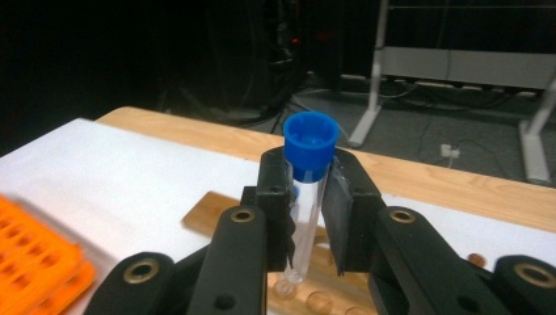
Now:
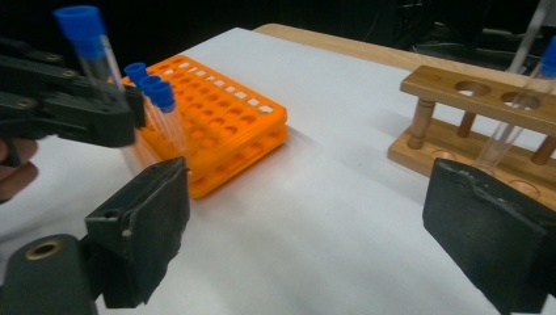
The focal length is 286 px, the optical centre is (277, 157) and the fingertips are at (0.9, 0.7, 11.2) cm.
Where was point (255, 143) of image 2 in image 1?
[45, 301]
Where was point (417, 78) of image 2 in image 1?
[198, 211]
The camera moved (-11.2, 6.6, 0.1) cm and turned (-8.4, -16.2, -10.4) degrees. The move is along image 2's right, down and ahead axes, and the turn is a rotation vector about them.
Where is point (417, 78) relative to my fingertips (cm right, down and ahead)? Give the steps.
Same point in image 1: (198, 211)
Lens distortion: small
Corrected for the turn = (198, 211) rotated by (8.4, 16.2, 10.4) degrees = (277, 160)
Disparity in x = 277 − 417 = -140 px
Pixels from centre = 277 − 277 = 0 px
Depth = (focal length × move right − pixels from centre × move ahead) ÷ disparity = (286 × (-11.2) − 0 × 0.1) ÷ (-140) = (-3203.2 − 0) ÷ (-140) = -3203.2 ÷ (-140) = 22.9 cm
Right of the camera = (x − centre x) × depth ÷ focal length = (417 − 277) × 22.9 ÷ 286 = 11.2 cm
Down from the camera = (y − centre y) × depth ÷ focal length = (78 − 157) × 22.9 ÷ 286 = -6.3 cm
Offset = (right, down, depth) − fingertips = (11.2, -6.3, 22.9) − (0.9, 0.7, 11.2) = (10.3, -7.0, 11.7) cm
Between the fingers? no
